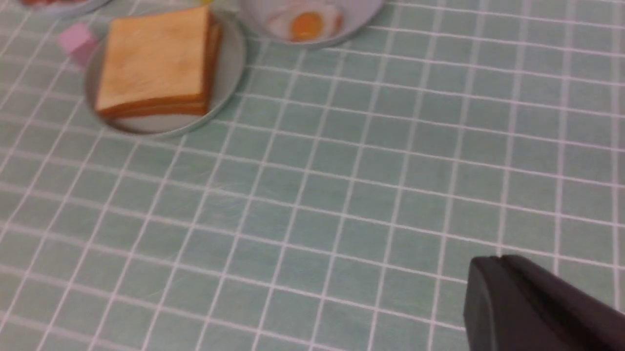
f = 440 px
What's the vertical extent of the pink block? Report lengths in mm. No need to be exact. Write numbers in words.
thirty-eight millimetres
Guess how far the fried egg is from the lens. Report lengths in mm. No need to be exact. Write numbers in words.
five hundred thirty millimetres
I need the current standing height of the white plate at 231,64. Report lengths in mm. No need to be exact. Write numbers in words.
twenty-one millimetres
